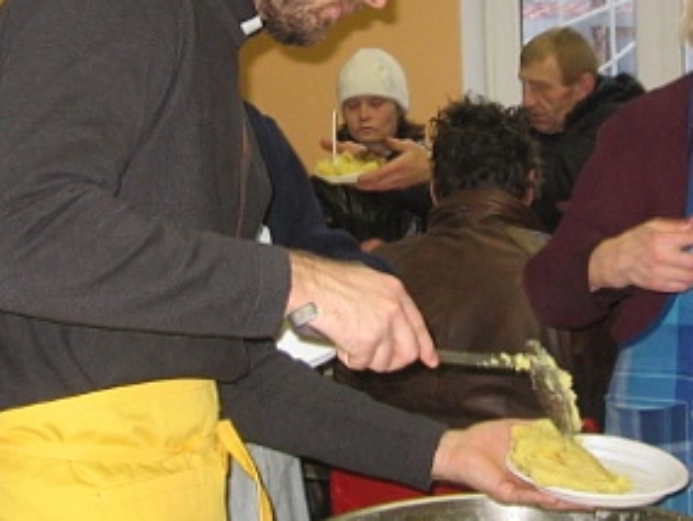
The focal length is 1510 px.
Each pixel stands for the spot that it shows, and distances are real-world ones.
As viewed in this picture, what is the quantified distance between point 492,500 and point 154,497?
0.46m

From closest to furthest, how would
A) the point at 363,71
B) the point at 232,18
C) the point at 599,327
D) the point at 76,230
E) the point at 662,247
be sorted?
1. the point at 76,230
2. the point at 232,18
3. the point at 662,247
4. the point at 599,327
5. the point at 363,71

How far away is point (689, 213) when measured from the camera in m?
2.40

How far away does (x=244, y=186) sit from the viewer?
1.77 metres

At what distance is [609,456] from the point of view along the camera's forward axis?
2017mm

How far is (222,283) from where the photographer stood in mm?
1507

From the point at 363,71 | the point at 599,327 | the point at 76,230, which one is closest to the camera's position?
the point at 76,230

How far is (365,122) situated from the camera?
515 cm

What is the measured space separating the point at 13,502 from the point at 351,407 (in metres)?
0.48

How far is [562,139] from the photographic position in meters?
4.72

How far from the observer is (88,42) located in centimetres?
151

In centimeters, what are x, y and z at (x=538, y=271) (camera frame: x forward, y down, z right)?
(255, 2, 33)

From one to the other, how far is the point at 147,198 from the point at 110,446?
0.26 m

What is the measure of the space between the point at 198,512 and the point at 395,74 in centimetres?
367

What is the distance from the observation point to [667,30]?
5.88 metres

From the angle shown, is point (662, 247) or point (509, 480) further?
point (662, 247)

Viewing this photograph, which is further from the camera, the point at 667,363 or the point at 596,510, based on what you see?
the point at 667,363

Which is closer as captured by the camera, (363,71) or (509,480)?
(509,480)

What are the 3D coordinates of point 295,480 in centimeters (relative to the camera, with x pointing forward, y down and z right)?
(277, 40, -9)

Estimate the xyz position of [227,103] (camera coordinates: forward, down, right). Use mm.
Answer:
(1691, -176, -133)

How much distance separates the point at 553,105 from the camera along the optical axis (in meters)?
4.95

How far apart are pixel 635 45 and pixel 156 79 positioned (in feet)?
15.1

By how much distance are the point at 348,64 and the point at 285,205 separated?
250 centimetres
